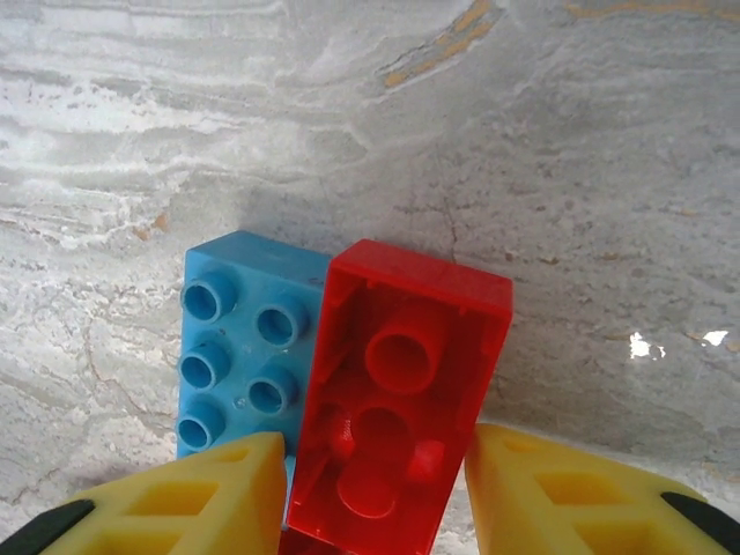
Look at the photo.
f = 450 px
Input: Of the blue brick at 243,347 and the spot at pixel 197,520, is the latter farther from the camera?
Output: no
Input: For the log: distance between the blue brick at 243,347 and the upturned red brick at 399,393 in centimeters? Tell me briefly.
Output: Estimated: 3.4 cm.
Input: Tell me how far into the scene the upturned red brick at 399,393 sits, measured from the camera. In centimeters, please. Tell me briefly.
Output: It's about 8.1 cm away.
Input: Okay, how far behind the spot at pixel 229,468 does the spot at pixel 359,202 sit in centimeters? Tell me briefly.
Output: It's 2.4 cm farther away.
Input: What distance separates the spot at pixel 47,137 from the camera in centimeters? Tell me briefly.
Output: Somewhere near 11.5 cm.
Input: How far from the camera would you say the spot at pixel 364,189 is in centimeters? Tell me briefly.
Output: Depth: 9.6 cm.
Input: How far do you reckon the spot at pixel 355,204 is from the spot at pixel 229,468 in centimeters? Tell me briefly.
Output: I get 5.6 cm.
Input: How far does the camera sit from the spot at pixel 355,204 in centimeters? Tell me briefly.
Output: Somewhere near 9.7 cm.
